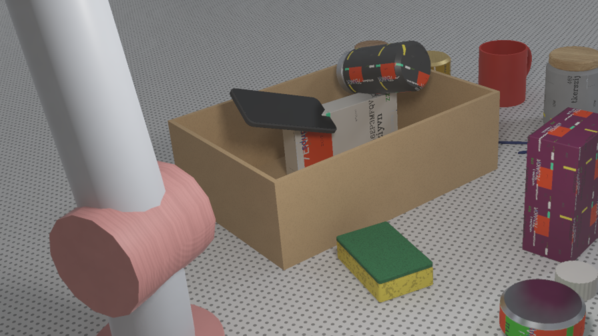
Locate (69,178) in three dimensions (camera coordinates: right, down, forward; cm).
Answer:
(-20.5, 0.9, 72.6)

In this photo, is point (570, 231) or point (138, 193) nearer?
point (138, 193)

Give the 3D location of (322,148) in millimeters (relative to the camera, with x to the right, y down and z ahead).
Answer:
(34, -28, 1177)

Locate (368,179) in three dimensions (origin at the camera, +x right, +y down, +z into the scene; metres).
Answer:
(0.087, 0.015, 1.022)

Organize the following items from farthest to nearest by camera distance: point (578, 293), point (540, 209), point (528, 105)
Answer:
point (528, 105)
point (540, 209)
point (578, 293)

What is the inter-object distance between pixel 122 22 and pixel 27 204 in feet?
3.091

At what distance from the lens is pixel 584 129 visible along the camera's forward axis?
91.9cm

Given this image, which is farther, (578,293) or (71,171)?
(578,293)

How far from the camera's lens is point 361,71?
1.181 meters

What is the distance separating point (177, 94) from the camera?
1.553m

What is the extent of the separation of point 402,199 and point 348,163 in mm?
120

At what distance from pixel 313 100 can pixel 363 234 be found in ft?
0.881

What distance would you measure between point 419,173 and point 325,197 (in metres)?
0.158

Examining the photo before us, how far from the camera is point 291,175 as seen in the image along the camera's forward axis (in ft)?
3.100

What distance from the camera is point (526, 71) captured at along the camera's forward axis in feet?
4.667

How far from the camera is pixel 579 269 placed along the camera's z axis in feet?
2.946

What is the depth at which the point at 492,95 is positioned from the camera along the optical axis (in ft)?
3.658

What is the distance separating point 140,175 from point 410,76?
526mm

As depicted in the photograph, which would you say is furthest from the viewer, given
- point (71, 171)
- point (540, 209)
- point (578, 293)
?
point (540, 209)

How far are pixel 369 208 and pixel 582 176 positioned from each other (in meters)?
0.267

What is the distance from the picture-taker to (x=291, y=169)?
1.185m

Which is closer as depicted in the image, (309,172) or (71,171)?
(71,171)

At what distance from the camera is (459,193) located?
112.1 cm
